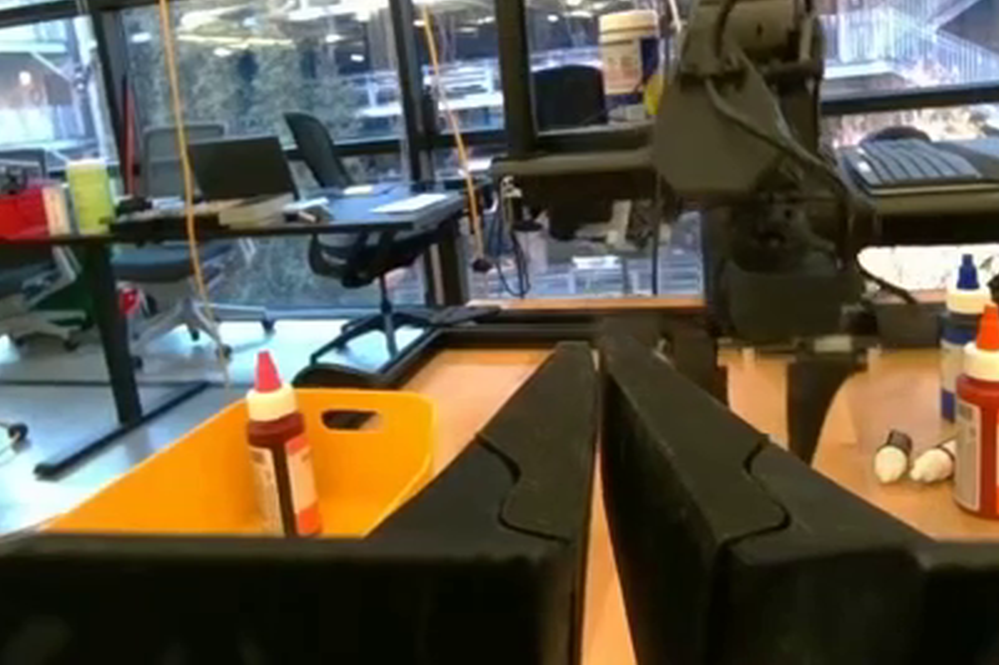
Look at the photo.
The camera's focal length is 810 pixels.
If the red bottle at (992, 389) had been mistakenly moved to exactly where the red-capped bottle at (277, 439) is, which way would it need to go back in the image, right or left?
Right.
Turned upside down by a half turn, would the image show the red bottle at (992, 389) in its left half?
Yes.
